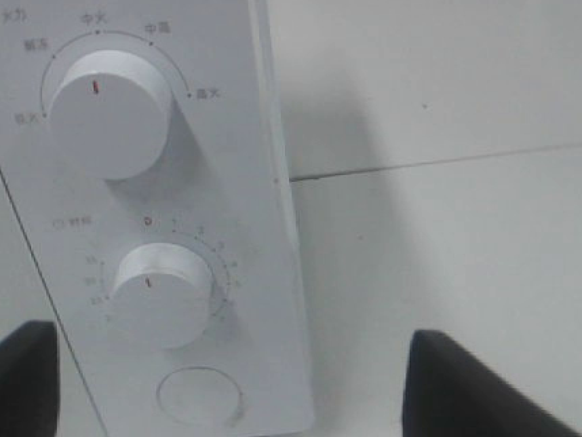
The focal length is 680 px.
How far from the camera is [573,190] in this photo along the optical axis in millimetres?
469

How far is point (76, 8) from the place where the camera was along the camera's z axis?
200mm

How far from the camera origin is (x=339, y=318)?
390 mm

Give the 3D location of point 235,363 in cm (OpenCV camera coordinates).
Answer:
(-2.3, 6.0, 28.1)

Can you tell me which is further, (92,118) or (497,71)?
(497,71)

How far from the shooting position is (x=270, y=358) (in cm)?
28.1

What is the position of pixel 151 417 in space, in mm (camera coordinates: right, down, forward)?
(-61, 87, 296)

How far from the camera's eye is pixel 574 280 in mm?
394

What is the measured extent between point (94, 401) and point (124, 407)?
0.013 m

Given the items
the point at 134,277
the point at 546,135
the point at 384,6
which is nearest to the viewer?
the point at 134,277

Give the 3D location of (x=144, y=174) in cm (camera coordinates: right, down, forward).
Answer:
(-5.1, -1.5, 23.1)

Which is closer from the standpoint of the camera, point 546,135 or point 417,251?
point 417,251

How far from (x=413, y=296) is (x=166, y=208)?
7.91 inches

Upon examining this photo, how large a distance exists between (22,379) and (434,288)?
32.8cm

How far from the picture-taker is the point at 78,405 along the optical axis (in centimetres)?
29.2

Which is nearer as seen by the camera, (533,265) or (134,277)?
(134,277)

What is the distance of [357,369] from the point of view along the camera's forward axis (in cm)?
35.5

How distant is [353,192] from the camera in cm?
50.0

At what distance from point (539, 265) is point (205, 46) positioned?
0.900 feet

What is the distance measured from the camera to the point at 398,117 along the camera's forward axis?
1.946ft

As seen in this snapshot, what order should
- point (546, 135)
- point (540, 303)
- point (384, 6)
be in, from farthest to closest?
point (384, 6), point (546, 135), point (540, 303)

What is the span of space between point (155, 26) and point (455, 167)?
0.349 meters

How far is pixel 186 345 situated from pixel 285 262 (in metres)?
0.056
